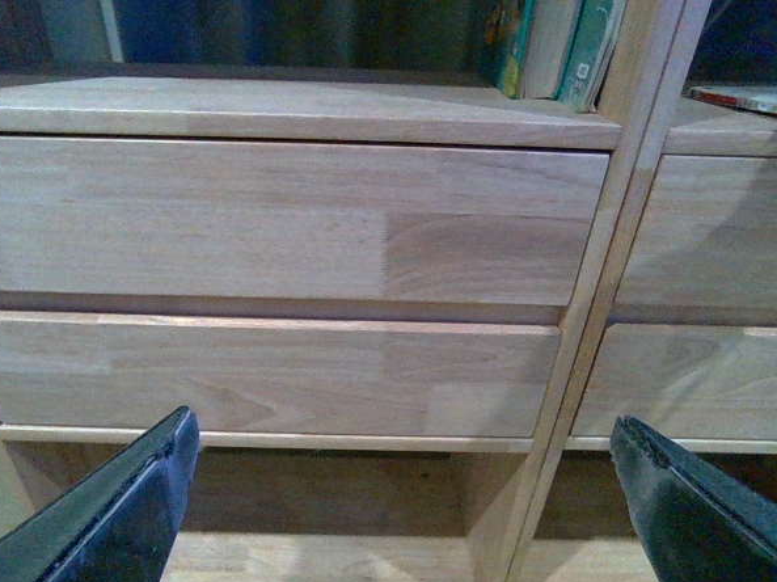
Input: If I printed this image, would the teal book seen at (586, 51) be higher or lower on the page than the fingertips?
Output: The teal book seen at (586, 51) is higher in the image.
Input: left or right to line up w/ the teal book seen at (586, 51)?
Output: I'd say right.
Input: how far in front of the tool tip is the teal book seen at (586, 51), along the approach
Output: About 38.1 centimeters.
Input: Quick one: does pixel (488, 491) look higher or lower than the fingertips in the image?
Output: Pixel (488, 491) is lower in the image.
